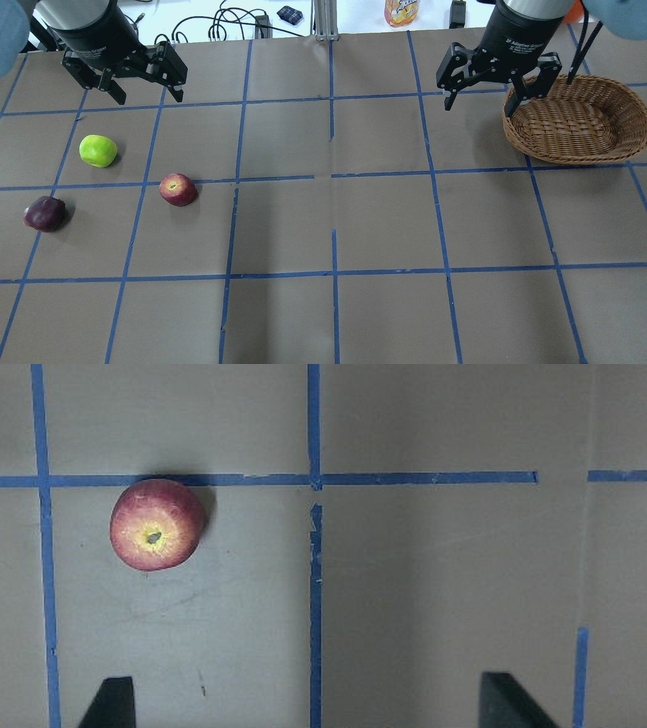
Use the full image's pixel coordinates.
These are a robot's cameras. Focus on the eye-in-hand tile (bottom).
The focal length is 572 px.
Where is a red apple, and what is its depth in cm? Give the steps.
Location: (155, 527)
Opposite edges: (110, 526), (205, 526)
Size in pixels = 205 - 110 = 95 px
True size ≈ 7.5 cm
Distance = focal length · true size / size in pixels = 572 · 7.5 / 95 = 45.2 cm
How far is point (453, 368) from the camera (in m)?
0.478
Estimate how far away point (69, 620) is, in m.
0.518
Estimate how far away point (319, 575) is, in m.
0.508
